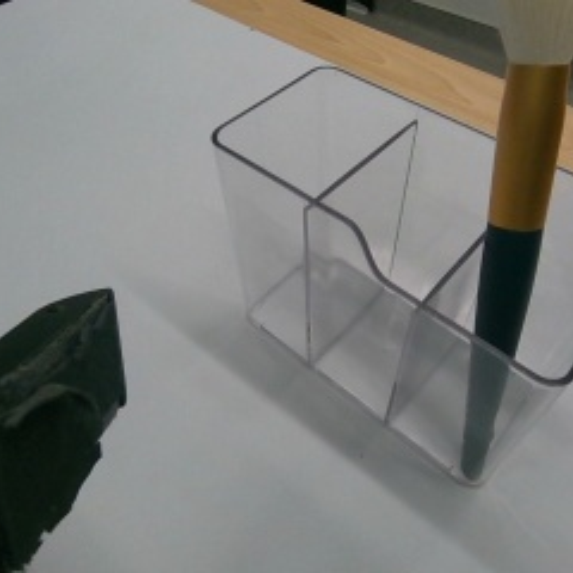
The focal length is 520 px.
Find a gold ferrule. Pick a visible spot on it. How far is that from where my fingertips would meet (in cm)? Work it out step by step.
Where the fingertips would meet: pixel (355, 316), depth ≈ 11.2 cm
Gold ferrule: pixel (535, 101), depth ≈ 13.5 cm
Forward = object depth − fingertip depth = 13.5 − 11.2 = 2.3 cm
Right of the fingertips ≈ 4.9 cm
Down from the fingertips ≈ -5.5 cm
Total distance = √(forward² + right² + down²) = √(2.3² + 4.9² + (-5.5)²) = 7.7 cm
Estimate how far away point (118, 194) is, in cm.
29.9
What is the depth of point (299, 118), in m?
0.194
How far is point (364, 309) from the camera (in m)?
0.163
